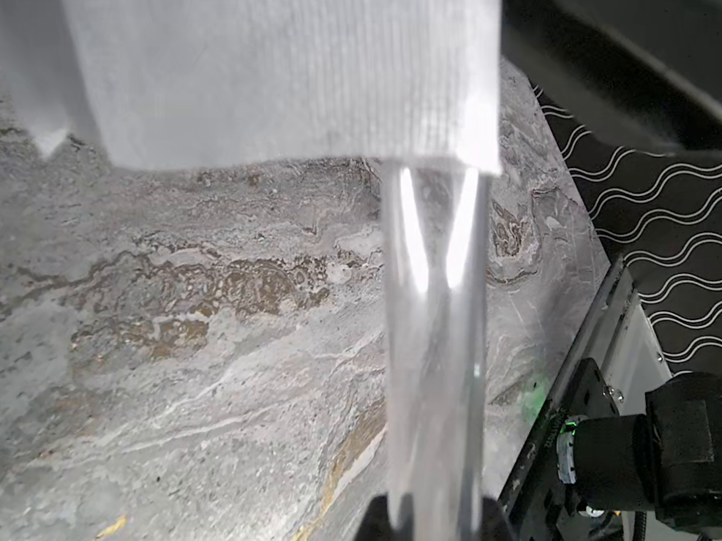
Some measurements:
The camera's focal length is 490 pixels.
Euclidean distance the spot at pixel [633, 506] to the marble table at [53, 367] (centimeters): 34.9
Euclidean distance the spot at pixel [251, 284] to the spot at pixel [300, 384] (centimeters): 5.1
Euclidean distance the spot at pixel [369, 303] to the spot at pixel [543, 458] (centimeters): 18.4
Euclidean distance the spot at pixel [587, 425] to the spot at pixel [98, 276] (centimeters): 33.5
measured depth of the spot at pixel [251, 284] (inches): 9.7
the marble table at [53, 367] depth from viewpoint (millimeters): 190
